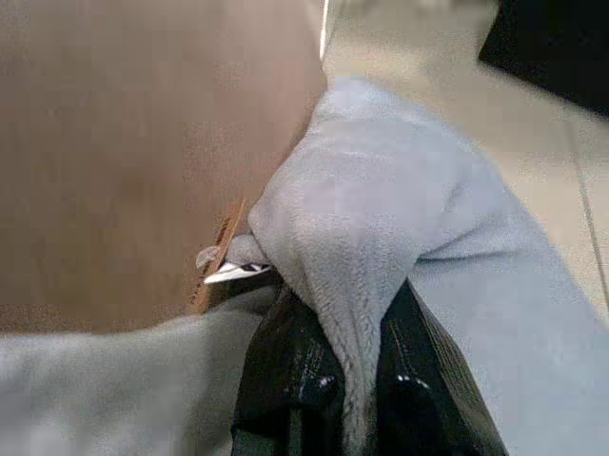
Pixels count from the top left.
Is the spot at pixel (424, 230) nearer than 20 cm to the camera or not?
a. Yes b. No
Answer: a.
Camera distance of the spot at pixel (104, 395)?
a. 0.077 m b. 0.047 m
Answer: a.
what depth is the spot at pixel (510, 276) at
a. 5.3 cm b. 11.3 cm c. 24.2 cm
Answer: b.
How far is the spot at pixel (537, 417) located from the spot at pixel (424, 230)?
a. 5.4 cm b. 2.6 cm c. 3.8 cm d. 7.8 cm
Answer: a.
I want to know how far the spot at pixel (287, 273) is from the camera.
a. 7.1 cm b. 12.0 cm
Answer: a.
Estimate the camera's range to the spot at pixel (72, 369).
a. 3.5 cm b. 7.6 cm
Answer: b.
